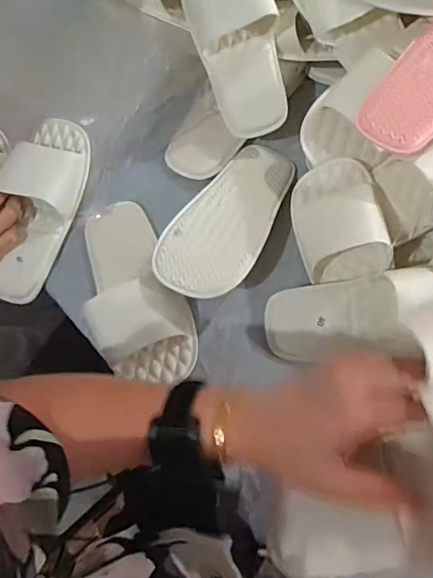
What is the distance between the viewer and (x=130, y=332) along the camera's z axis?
521mm

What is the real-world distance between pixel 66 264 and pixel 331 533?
0.428 m

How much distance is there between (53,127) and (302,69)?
0.345 meters

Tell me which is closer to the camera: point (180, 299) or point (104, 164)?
point (180, 299)

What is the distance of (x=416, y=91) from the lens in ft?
1.524

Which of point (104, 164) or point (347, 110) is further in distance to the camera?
point (104, 164)

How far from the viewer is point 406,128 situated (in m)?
0.453

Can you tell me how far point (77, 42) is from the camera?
62.8cm

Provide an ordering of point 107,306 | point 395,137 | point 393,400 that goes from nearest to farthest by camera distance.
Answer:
point 393,400 → point 395,137 → point 107,306

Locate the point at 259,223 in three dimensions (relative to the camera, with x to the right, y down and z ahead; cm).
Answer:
(5.0, -7.6, 54.7)

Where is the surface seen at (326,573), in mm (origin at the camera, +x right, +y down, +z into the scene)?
(68, 171, 312)

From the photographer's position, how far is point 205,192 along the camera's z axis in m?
0.558

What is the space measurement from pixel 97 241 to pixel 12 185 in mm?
129

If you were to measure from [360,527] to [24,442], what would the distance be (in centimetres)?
22.4

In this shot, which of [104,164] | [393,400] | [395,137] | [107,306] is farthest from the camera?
[104,164]

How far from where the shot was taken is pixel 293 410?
0.331m

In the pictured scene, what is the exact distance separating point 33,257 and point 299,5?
1.485ft

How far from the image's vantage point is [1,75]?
69.4 cm

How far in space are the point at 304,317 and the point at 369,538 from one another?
0.776 feet

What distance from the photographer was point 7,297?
0.604 meters

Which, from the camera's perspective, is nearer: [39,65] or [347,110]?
[347,110]

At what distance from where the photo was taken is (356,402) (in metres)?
0.320

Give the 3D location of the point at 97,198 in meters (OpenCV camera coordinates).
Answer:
(-0.149, -0.115, 0.614)
